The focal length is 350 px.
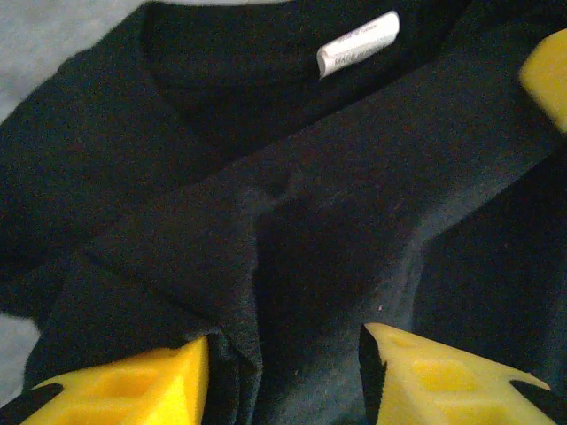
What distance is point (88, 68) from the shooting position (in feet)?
0.364

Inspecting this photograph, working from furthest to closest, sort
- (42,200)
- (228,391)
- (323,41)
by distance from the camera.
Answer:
(323,41) → (42,200) → (228,391)

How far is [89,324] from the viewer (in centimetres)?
8.4

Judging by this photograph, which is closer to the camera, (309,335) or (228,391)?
(228,391)

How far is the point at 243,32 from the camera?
0.406 feet

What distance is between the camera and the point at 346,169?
11.8cm

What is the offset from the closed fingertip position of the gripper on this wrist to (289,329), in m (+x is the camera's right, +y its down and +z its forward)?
(0.002, 0.002, 0.017)

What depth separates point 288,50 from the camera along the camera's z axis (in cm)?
12.9

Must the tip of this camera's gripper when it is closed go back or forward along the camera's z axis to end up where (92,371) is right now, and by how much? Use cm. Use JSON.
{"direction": "back", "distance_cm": 2.4}

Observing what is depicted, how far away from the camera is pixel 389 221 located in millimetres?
117

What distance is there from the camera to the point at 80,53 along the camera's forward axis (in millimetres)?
110

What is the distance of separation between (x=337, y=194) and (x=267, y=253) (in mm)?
31

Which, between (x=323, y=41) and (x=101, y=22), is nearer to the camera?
(x=101, y=22)

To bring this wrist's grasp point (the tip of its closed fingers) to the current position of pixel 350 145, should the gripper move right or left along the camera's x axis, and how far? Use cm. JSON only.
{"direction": "right", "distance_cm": 2.3}

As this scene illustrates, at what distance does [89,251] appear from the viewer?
95mm

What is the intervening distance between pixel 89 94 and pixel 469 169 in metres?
0.132

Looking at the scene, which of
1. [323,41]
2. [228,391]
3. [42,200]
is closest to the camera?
[228,391]

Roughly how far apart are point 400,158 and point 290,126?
42 millimetres

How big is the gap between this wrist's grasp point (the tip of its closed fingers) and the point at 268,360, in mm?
17

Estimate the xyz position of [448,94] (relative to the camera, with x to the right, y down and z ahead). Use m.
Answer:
(0.064, -0.045, 0.130)

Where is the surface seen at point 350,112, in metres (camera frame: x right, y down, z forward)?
(0.025, -0.036, 0.124)

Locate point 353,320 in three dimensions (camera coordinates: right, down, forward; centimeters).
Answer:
(2.4, 3.5, 11.2)

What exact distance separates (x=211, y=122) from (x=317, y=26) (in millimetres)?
55

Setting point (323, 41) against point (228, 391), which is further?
point (323, 41)

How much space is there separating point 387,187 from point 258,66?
0.063m

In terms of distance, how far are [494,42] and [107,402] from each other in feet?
0.588

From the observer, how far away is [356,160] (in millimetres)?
119
